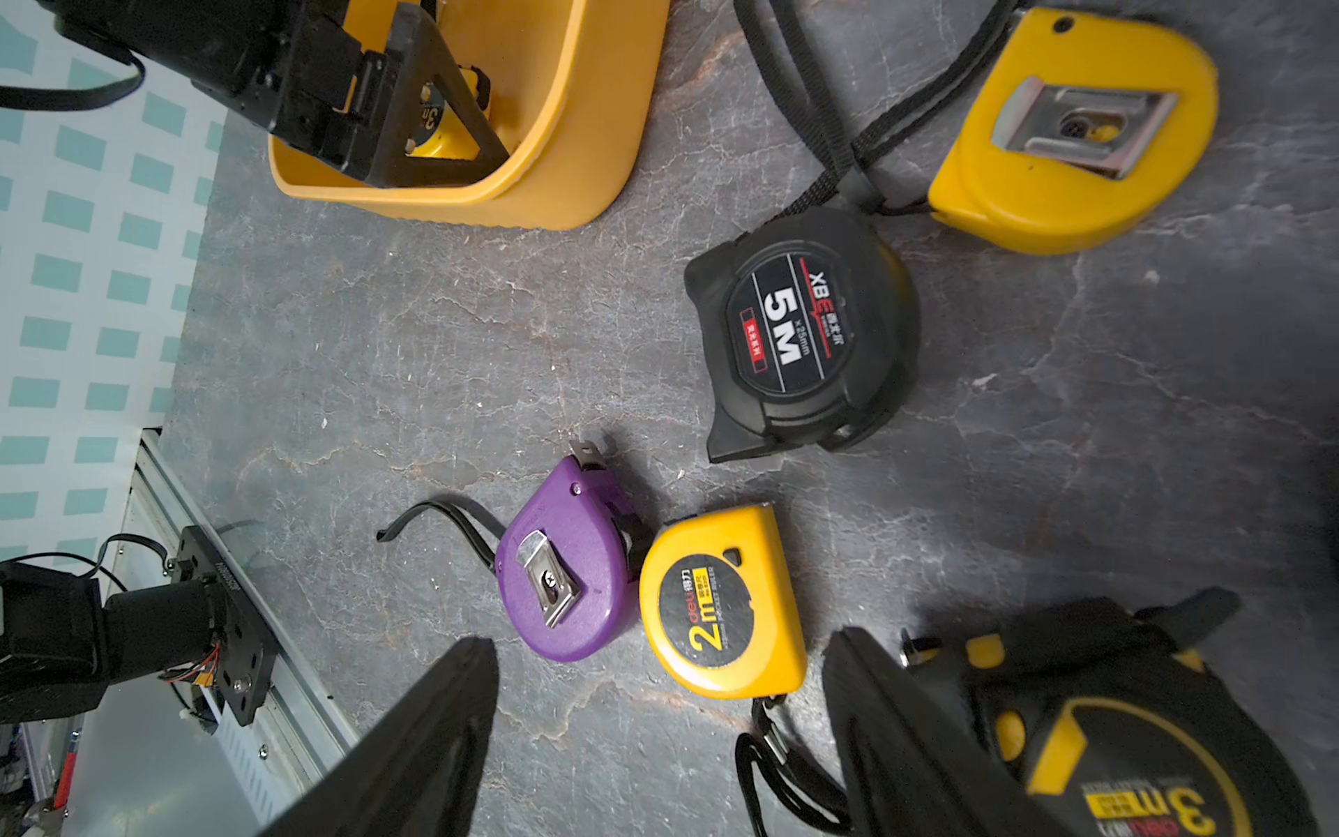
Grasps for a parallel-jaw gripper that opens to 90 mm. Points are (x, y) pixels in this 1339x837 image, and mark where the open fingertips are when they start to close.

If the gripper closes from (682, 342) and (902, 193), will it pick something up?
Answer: Yes

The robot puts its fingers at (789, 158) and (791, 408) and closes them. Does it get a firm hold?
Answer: No

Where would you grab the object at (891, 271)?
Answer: [[702, 374], [958, 306]]

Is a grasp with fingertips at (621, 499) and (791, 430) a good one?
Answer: No

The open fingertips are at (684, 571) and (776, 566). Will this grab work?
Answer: No

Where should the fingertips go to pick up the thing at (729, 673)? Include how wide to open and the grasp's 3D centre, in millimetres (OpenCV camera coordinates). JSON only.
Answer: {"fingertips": [[714, 486], [770, 701]], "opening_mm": 74, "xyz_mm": [31, 65, 177]}

